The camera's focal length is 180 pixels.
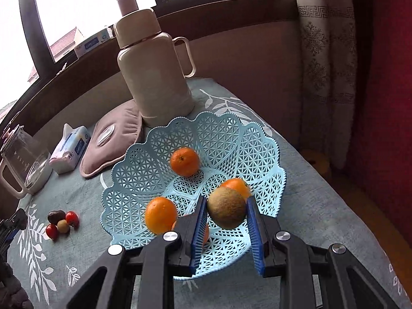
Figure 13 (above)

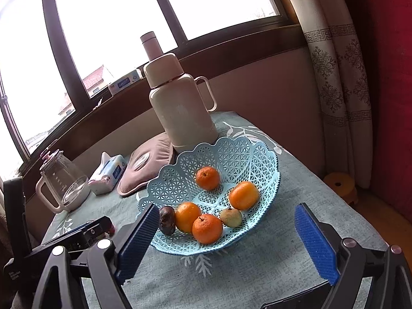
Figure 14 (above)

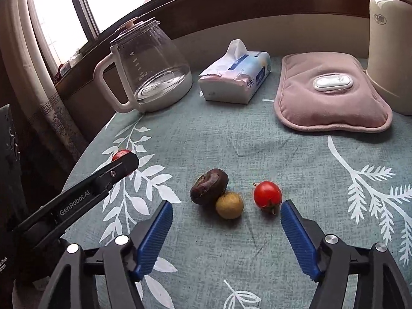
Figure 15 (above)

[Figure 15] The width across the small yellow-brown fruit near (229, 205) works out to 1 in.
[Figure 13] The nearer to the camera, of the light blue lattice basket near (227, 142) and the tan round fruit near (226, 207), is the tan round fruit.
